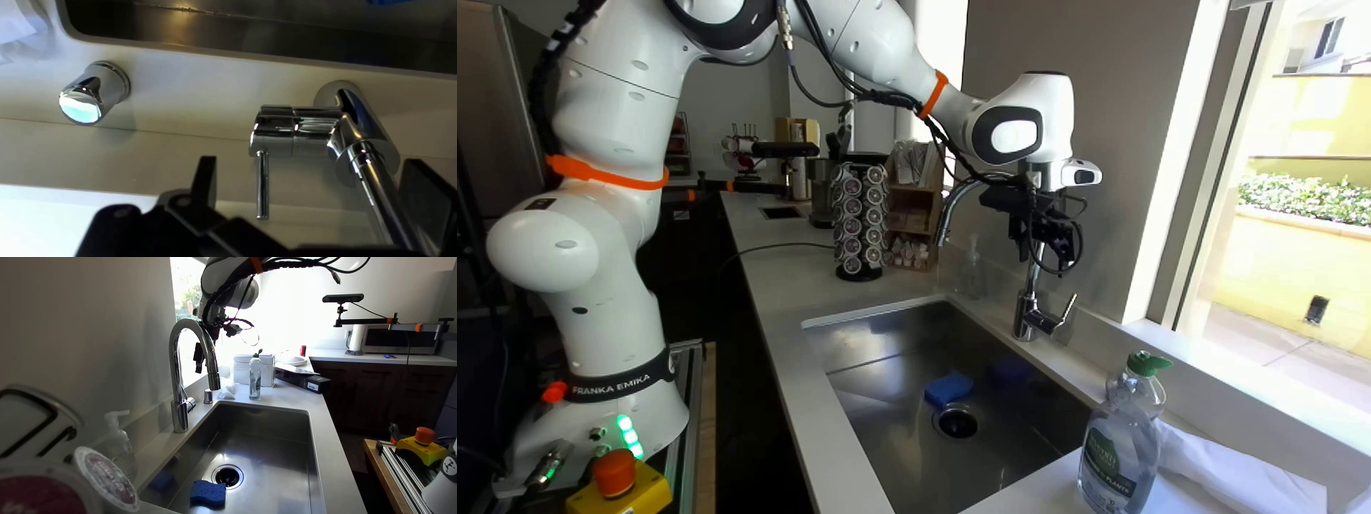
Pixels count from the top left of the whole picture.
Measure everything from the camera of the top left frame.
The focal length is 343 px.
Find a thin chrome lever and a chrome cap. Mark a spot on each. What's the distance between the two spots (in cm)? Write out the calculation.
Thin chrome lever: at (262, 186), depth ≈ 28.4 cm
Chrome cap: at (96, 93), depth ≈ 30.7 cm
Difference in the image plane ≈ 16.8 cm
Depth difference = 30.7 − 28.4 = 2.3 cm
Distance = √(difference in the image plane² + depth difference²) = √(16.8² + 2.3²) = 17.0 cm
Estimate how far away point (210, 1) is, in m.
0.472
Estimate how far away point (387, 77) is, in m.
0.356
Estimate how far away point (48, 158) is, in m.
0.335
